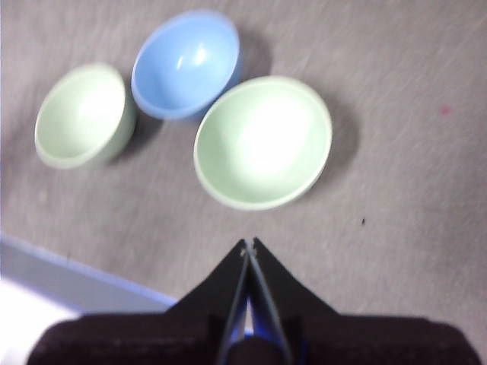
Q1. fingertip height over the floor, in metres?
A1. 0.211 m

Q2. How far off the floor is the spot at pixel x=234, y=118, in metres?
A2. 0.024 m

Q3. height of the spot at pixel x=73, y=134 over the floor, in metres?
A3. 0.018 m

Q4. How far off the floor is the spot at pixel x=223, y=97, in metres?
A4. 0.048 m

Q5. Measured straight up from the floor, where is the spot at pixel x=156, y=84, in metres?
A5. 0.023 m

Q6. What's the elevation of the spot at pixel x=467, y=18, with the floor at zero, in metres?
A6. 0.000 m

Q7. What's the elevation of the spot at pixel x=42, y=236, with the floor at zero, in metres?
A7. 0.000 m

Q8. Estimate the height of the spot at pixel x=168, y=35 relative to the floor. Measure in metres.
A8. 0.042 m

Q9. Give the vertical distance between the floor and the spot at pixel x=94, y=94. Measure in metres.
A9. 0.024 m

